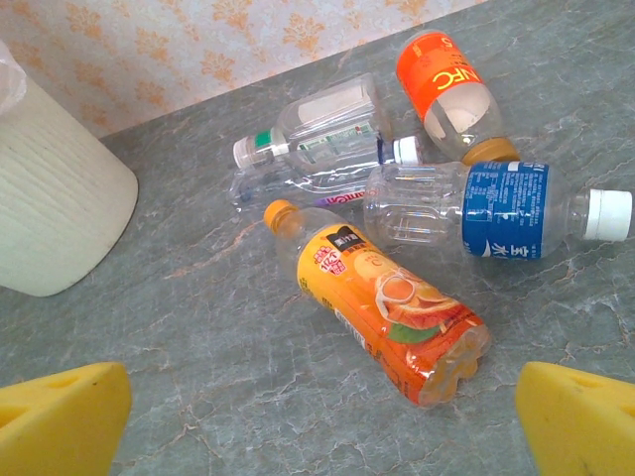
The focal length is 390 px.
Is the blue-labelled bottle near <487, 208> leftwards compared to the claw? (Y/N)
N.
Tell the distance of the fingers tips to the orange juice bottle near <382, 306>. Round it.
The gap is 6in.
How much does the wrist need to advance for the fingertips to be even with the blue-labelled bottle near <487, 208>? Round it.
Roughly 6in ahead of the tips.
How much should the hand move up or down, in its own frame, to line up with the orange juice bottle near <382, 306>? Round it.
Go 3in down.
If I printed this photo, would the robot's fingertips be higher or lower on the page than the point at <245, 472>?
In the photo, the robot's fingertips appear higher than the point at <245, 472>.
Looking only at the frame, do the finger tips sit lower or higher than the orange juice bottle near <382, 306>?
In the frame, the finger tips appear lower than the orange juice bottle near <382, 306>.
